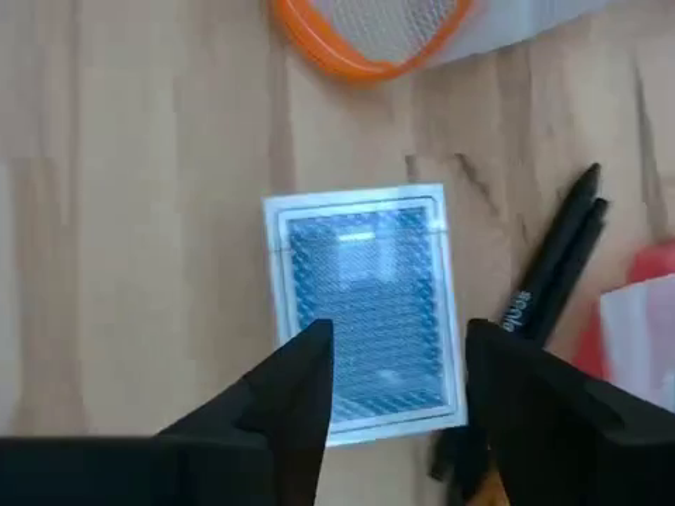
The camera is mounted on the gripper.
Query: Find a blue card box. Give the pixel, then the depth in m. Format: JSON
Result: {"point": [364, 304], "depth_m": 0.166}
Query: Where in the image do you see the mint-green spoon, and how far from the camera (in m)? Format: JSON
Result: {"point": null, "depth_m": null}
